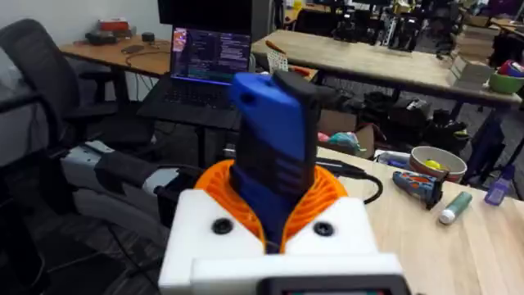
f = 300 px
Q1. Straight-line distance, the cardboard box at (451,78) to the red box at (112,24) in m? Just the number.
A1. 2.287

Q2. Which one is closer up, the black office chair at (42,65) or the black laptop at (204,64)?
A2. black laptop

